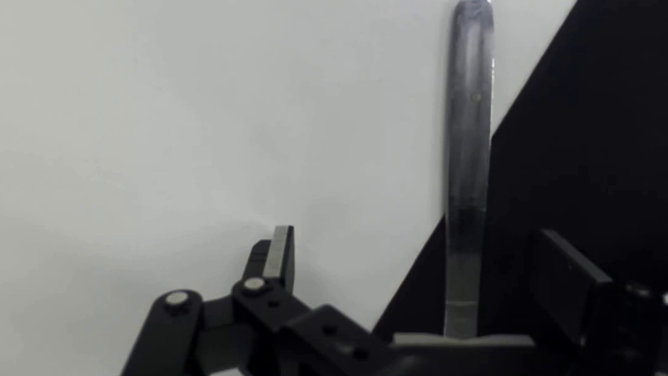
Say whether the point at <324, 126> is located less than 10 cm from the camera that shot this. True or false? False
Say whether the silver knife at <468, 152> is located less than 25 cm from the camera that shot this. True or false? True
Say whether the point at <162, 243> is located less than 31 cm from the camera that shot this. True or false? True
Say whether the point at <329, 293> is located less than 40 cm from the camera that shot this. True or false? True
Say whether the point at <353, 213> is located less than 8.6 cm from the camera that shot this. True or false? False
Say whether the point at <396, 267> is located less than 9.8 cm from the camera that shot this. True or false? False
